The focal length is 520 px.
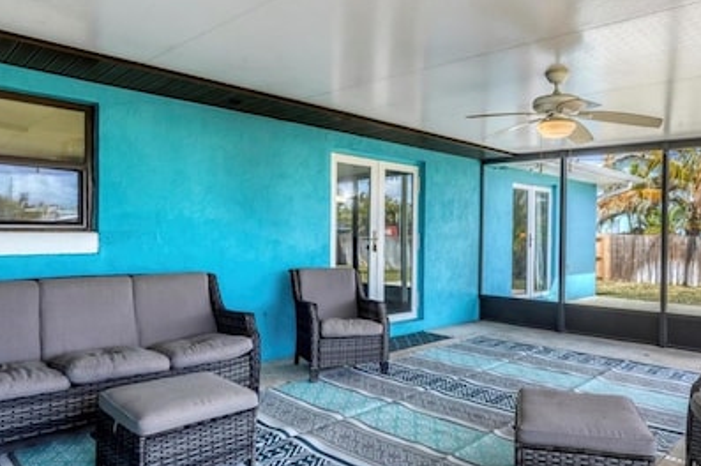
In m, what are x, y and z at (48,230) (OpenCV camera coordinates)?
(-2.16, -0.01, 4.15)

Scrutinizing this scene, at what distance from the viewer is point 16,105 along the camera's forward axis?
4077 millimetres

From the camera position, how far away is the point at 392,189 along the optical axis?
6.54 m

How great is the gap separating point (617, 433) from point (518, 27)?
7.32ft

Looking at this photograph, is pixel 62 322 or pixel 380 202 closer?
pixel 62 322

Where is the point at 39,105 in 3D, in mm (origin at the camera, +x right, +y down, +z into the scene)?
(-2209, -925, 4163)

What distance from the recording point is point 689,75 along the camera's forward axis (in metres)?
3.49

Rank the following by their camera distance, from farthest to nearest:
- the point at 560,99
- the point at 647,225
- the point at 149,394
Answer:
the point at 647,225 → the point at 560,99 → the point at 149,394

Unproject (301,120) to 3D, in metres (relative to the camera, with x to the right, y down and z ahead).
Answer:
(-0.46, -1.14, 5.45)

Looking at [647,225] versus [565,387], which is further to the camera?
[647,225]

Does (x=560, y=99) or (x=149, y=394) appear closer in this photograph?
(x=149, y=394)

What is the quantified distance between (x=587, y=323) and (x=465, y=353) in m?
2.03

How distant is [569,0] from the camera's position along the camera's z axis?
255 cm

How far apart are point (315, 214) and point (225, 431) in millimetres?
3110

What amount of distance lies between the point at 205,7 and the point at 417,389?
309 cm

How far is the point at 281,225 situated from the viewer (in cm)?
539

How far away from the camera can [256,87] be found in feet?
15.3

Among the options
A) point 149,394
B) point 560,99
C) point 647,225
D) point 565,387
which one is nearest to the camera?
point 149,394

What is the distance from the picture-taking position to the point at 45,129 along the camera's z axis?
13.8ft

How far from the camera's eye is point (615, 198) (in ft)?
22.5

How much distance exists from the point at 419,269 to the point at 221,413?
4.29 meters

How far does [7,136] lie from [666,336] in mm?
6524

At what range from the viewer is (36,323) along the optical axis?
370cm
